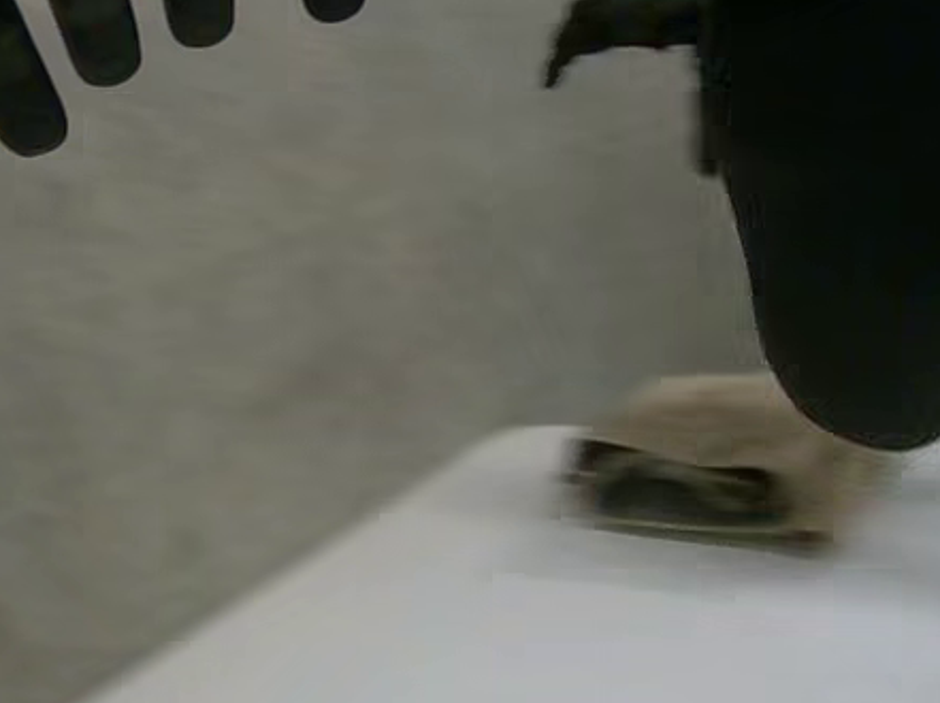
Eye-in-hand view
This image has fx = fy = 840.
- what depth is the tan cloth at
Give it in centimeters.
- around 56.2 cm
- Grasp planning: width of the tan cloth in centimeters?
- around 20.7 cm
